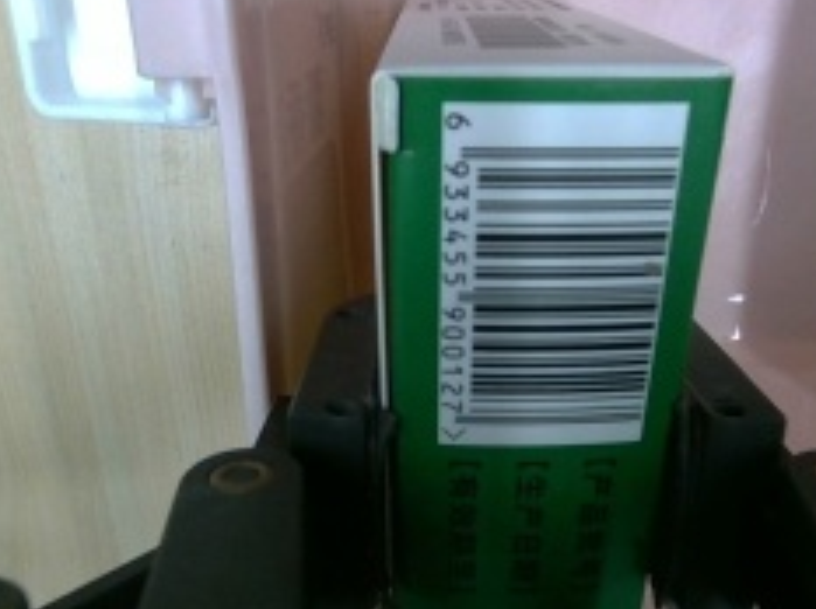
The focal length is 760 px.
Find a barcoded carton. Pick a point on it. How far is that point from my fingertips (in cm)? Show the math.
Where the fingertips would meet: pixel (493, 351), depth ≈ 11.2 cm
Barcoded carton: pixel (544, 113), depth ≈ 6.4 cm
Forward = object depth - fingertip depth = 6.4 - 11.2 = -4.8 cm
Right of the fingertips ≈ 0.1 cm
Down from the fingertips ≈ -2.3 cm
Straight-line distance = √(forward² + right² + down²) = √((-4.8)² + 0.1² + (-2.3)²) = 5.3 cm
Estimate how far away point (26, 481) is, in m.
0.260
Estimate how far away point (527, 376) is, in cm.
7.4
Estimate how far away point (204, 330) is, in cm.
23.5
